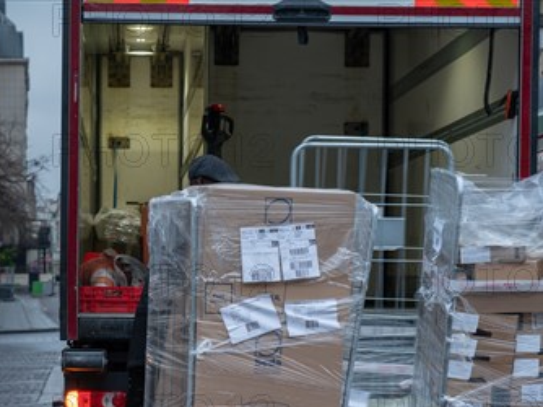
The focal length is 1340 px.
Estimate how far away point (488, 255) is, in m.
6.953
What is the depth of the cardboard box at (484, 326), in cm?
701.6
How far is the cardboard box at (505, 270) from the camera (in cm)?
695.3
